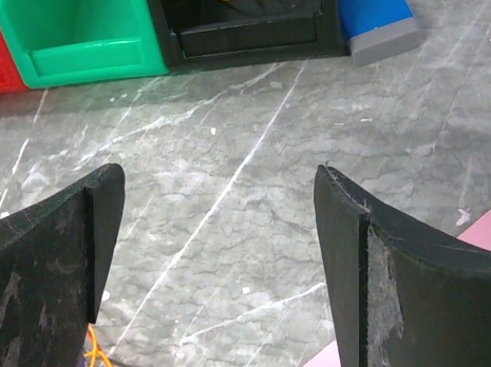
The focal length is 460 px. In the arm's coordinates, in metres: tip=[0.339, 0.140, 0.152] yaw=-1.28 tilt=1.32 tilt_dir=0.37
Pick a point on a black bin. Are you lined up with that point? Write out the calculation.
Black bin: at (278, 24)
Going straight down, the gripper lands at: (300, 249)
Error right in the picture ~ 0.003 m
Error up in the picture ~ 0.131 m
Picture right, in the arm's axes = (cos(yaw), sin(yaw)) = (cos(-1.28), sin(-1.28)) = (0.287, -0.958)
Picture up, in the arm's axes = (-sin(yaw), cos(yaw)) = (0.958, 0.287)
Move = error right * picture right + error up * picture up = 0.003 * (0.287, -0.958) + 0.131 * (0.958, 0.287) = (0.126, 0.035) m
New position = tip + move = (0.339, 0.140) + (0.126, 0.035) = (0.465, 0.175) m
Distance to move = sqrt(0.126**2 + 0.035**2) = 0.131 m
Lined up (within 0.02 m)? 0.131 >= 0.02, so no
